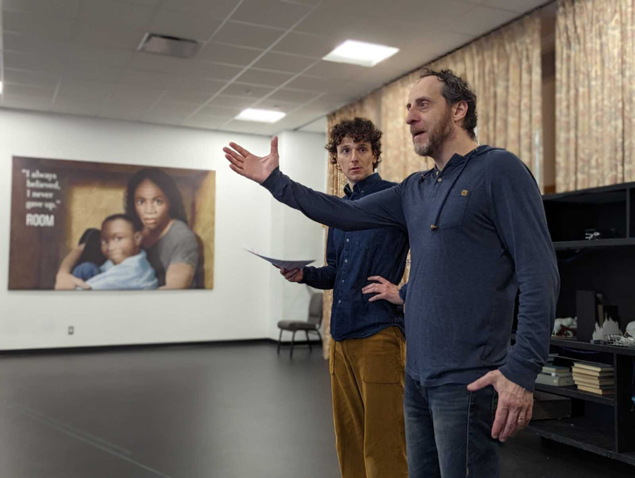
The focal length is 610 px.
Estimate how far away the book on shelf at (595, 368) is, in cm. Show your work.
Edges: (572, 367), (614, 372)
Physical span ≈ 26.4 cm
Span in pixels = sqrt((614 - 572)^2 + (372 - 367)^2) = 42 px
Distance = focal length * physical span / span in pixels = 610 * 26.4 / 42 = 383.4 cm
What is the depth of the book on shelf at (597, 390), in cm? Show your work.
Edges: (577, 389), (614, 392)
Physical span ≈ 23.0 cm
Span in pixels = sqrt((614 - 577)^2 + (392 - 389)^2) = 37 px
Distance = focal length * physical span / span in pixels = 610 * 23.0 / 37 = 379.2 cm
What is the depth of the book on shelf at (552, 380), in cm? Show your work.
Edges: (535, 380), (573, 381)
Physical span ≈ 25.0 cm
Span in pixels = sqrt((573 - 535)^2 + (381 - 380)^2) = 38 px
Distance = focal length * physical span / span in pixels = 610 * 25.0 / 38 = 401.3 cm
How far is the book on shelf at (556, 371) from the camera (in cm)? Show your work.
Edges: (542, 369), (571, 374)
Physical span ≈ 20.1 cm
Span in pixels = sqrt((571 - 542)^2 + (374 - 369)^2) = 29 px
Distance = focal length * physical span / span in pixels = 610 * 20.1 / 29 = 422.8 cm
